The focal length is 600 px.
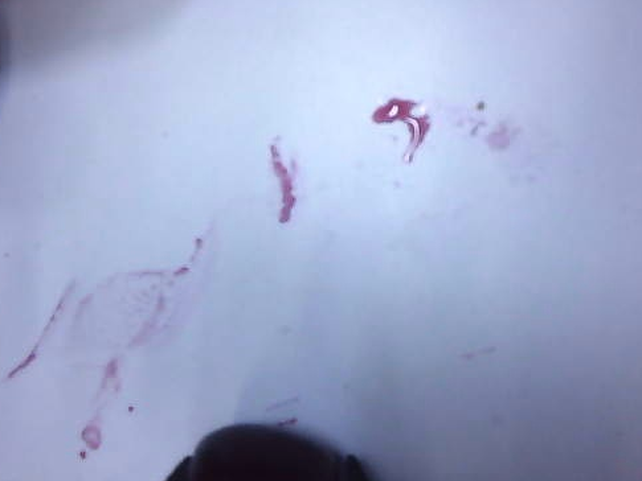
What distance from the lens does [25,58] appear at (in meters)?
0.128

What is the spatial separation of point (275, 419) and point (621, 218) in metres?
0.069

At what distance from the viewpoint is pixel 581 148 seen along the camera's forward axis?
0.099m

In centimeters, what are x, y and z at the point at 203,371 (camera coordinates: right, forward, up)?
(-2.2, 11.5, -2.5)

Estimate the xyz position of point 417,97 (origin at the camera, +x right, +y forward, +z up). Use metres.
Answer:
(0.017, 0.106, 0.025)

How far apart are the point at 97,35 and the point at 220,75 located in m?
0.029

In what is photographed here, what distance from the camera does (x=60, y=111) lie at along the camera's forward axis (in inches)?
4.94

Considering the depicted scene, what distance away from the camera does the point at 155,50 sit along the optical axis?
12.0cm

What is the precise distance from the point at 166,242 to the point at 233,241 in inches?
0.56

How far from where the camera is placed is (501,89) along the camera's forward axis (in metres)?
0.102

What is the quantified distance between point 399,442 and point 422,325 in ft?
0.067

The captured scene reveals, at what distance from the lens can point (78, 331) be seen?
0.122 metres

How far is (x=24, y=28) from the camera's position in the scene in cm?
12.9

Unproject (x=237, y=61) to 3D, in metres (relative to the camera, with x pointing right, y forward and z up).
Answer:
(-0.016, 0.115, 0.035)

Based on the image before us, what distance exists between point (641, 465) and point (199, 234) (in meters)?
0.085

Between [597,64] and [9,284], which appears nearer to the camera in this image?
[597,64]

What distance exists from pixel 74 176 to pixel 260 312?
0.160ft

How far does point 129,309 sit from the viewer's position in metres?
0.119

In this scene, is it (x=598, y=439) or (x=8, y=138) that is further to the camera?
(x=8, y=138)

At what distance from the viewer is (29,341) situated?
12.5 cm

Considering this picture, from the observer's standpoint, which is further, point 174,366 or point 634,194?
point 174,366
